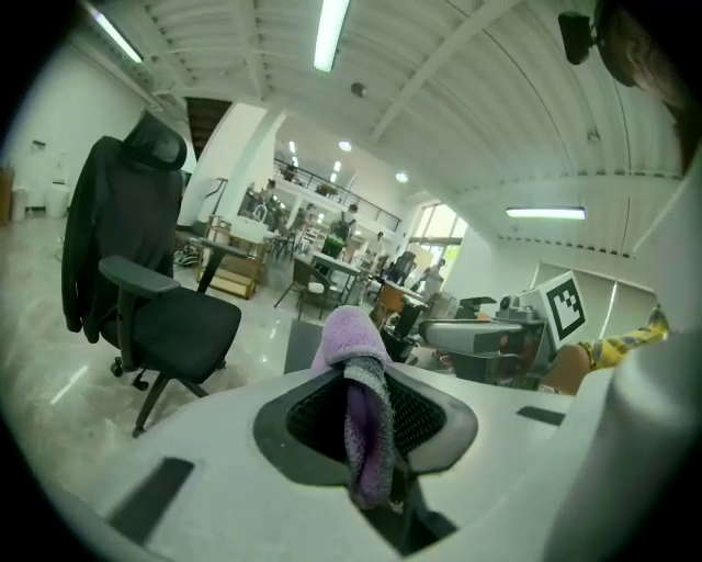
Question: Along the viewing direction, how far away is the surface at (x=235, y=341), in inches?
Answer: About 42.8 in from the camera.

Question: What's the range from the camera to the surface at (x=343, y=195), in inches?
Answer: I'd say 202.0 in.

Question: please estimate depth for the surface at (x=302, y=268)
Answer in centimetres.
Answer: It's 175.2 cm away.

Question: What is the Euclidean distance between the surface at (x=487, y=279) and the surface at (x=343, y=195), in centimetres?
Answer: Roughly 492.5 cm in a straight line.

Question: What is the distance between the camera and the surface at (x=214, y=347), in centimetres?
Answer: It's 47.8 cm away.

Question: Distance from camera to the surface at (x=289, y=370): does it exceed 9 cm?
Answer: yes

